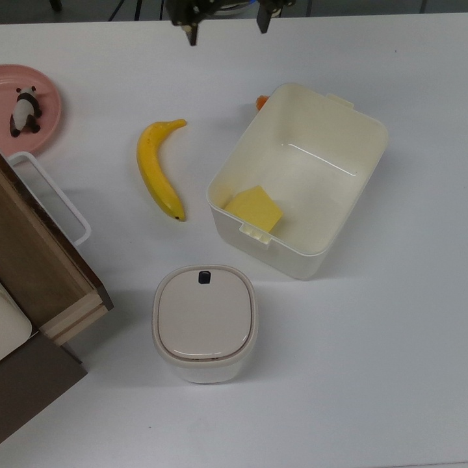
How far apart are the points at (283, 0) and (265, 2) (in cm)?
3.1
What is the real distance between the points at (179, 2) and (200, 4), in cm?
3.2
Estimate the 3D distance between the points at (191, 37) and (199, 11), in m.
0.044
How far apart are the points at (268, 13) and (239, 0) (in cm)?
5.2
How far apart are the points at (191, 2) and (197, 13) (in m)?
0.020
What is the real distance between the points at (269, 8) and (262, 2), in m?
0.021
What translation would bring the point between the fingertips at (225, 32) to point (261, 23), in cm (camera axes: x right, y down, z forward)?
4.4, -1.1, 0.0
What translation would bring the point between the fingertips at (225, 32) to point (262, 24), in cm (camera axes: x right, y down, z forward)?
4.6, -1.0, -0.2
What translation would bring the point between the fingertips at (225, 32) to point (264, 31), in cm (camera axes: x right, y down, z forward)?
4.7, -0.4, 0.6
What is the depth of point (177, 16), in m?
0.639
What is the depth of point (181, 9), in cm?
62.9
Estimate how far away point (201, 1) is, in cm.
64.2
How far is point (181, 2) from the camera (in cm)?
61.9
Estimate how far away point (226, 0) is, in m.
0.632
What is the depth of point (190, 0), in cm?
65.2
